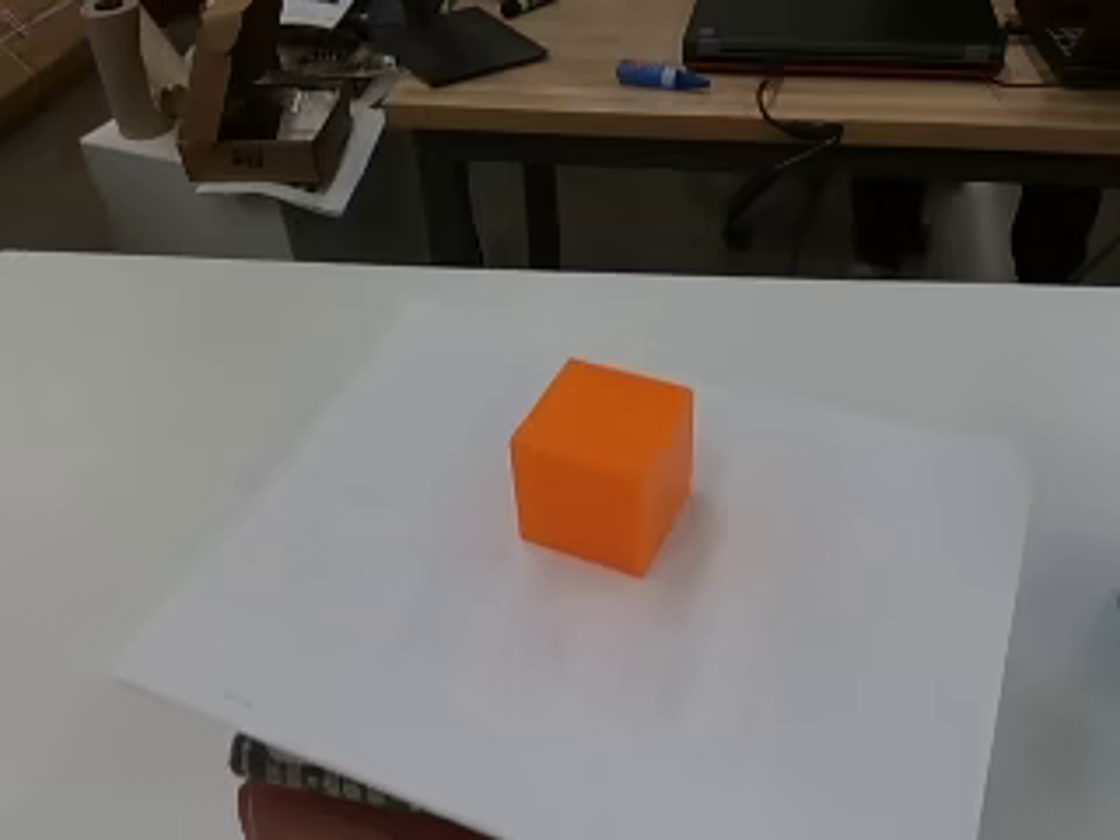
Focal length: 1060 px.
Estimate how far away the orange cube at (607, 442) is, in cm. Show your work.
Real size: about 6.8 cm
Edge pixels: (573, 553), (630, 373)
Apparent size = sqrt((630 - 573)^2 + (553 - 373)^2) = 189 px
Distance = focal length * real size / apparent size = 1060 * 6.8 / 189 = 38.1 cm
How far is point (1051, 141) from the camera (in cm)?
114.2
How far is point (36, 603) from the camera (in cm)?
55.8
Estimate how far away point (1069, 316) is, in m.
0.687
